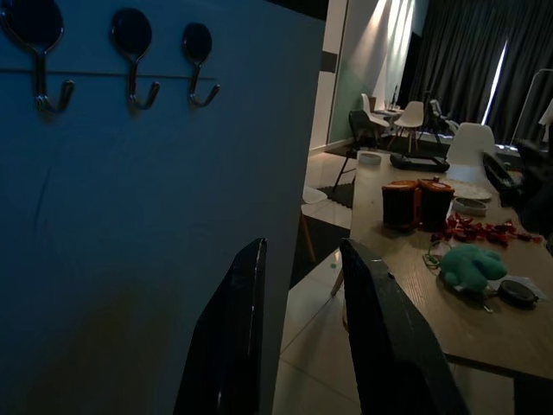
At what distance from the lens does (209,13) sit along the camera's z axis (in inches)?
8.30

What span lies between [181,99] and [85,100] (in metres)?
0.059

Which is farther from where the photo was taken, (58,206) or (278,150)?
(278,150)

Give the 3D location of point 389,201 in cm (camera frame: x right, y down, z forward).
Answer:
(22.3, -1.1, 71.3)

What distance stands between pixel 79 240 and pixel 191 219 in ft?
0.269

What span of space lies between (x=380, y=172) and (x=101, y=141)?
3.302 feet

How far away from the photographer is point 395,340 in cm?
6.8

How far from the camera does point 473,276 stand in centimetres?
53.8

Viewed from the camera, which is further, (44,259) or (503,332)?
(503,332)

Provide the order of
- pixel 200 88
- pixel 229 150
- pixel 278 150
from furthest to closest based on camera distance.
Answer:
pixel 278 150 > pixel 229 150 > pixel 200 88

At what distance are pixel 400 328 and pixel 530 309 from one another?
1.919 ft

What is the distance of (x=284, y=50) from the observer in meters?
0.288

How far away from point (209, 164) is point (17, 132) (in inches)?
4.80

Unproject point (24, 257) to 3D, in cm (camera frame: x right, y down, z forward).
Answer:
(-12.1, 2.4, 16.6)

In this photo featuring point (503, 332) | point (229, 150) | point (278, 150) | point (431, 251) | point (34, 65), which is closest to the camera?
point (34, 65)

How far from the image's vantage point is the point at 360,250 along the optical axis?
9.9cm

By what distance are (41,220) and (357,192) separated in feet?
2.728

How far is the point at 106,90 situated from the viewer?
0.173m

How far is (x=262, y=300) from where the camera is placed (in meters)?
0.084

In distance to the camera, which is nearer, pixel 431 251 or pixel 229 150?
pixel 229 150

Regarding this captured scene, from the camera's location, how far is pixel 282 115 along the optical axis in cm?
31.7

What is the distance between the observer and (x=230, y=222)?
301mm

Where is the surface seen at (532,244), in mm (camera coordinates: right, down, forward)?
(532, 79, 733)
